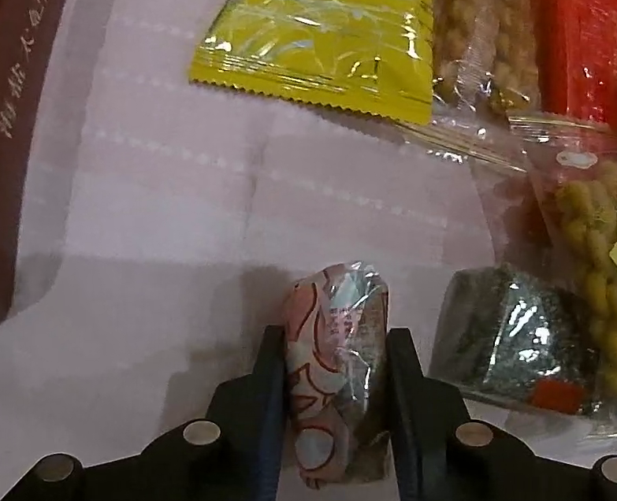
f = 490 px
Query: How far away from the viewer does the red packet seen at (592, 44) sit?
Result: The depth is 5.5 inches.
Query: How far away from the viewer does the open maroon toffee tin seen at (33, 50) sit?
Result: The depth is 4.7 inches.
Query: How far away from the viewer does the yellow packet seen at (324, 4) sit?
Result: The depth is 5.3 inches.
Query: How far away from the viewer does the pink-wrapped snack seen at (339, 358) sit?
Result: The depth is 4.1 inches.
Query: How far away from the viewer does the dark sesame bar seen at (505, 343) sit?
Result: The depth is 4.6 inches.
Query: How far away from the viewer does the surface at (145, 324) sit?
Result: The depth is 5.1 inches.
